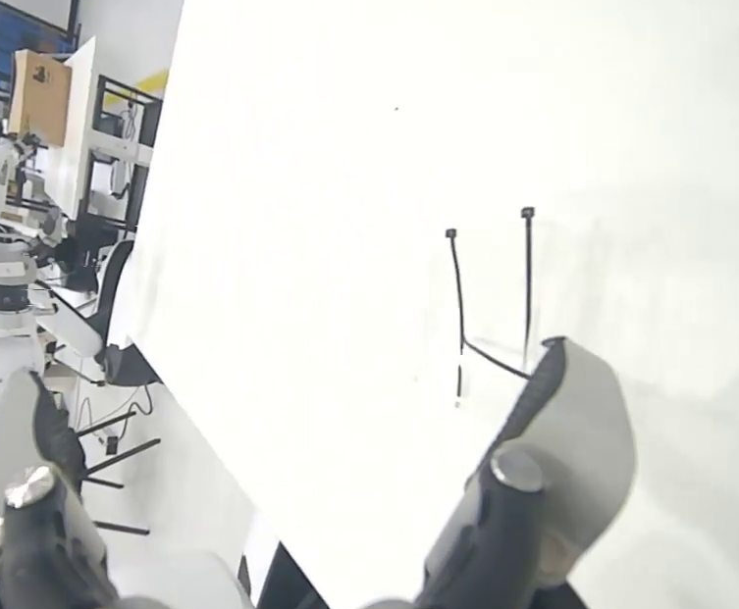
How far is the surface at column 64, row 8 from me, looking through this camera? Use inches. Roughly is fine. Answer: Roughly 179 in.
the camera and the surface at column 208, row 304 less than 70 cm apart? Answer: Yes.
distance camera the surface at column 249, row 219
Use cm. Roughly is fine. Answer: About 47 cm.
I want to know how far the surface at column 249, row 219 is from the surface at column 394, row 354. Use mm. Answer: They're about 249 mm apart.
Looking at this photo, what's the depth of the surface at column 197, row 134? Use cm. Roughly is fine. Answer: Somewhere near 59 cm.
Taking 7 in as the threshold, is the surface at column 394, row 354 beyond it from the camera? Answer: Yes.
